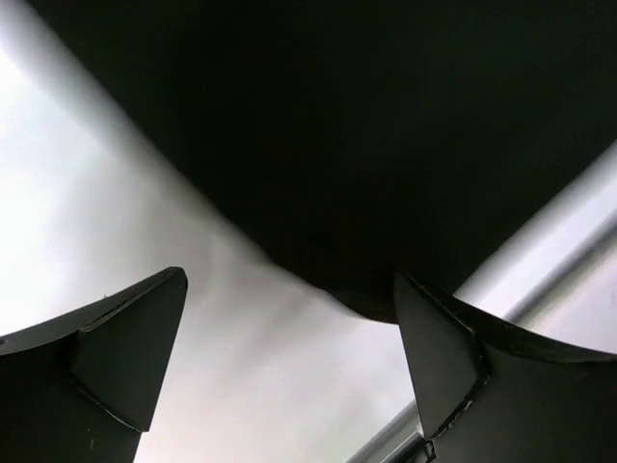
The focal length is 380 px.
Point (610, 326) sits 33.6cm from the camera.
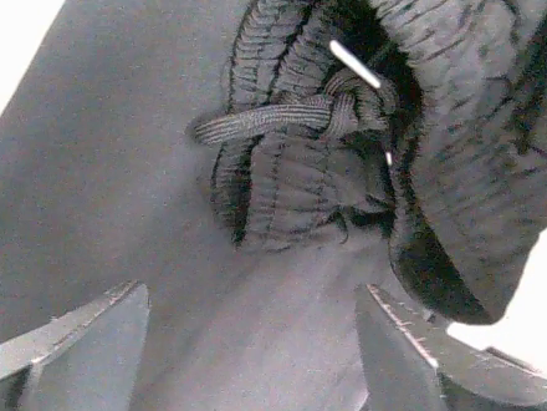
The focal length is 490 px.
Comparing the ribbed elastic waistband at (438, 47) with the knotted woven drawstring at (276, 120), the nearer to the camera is the ribbed elastic waistband.
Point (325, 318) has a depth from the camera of 23.5cm.
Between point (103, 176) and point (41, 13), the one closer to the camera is point (41, 13).
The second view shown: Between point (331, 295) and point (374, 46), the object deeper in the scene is point (331, 295).
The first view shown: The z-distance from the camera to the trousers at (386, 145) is 16.0cm.
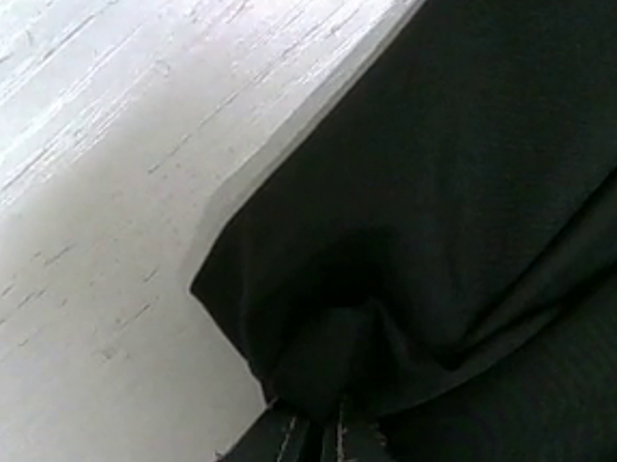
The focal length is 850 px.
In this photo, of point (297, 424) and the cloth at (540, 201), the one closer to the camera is point (297, 424).
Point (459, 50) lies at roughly 13.5cm from the camera.
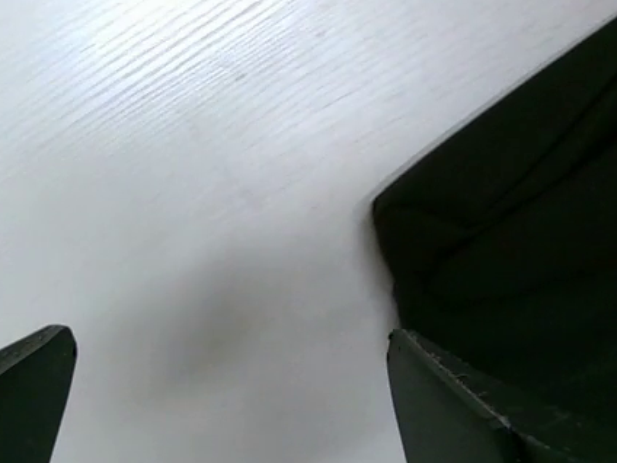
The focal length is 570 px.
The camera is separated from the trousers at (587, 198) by 28.7cm.
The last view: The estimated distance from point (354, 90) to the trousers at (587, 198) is 12.2cm.
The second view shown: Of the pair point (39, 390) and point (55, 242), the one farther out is point (55, 242).
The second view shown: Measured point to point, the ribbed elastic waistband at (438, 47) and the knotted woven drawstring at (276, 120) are 5.3cm apart.
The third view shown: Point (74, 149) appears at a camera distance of 12.7cm.
